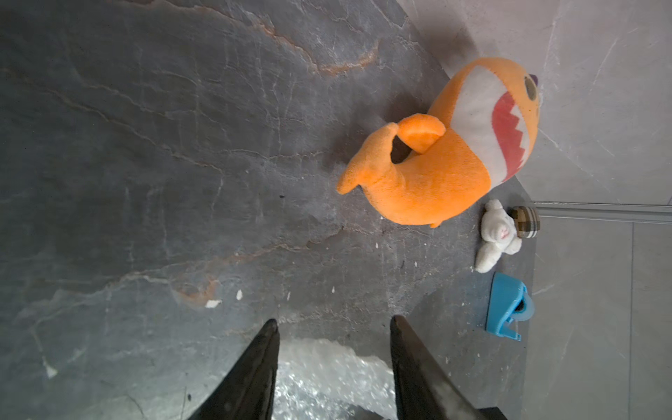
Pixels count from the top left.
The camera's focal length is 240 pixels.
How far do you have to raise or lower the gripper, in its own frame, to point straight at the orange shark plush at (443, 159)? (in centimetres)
up by 3.3 centimetres
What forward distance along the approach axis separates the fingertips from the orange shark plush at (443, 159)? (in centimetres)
11.9 centimetres
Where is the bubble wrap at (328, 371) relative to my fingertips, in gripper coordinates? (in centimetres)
left by 0.5 centimetres, down by 10.0 centimetres and forward by 4.4 centimetres
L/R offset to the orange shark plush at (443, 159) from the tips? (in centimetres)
right by 8.7 centimetres
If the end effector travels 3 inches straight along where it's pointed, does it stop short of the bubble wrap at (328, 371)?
no
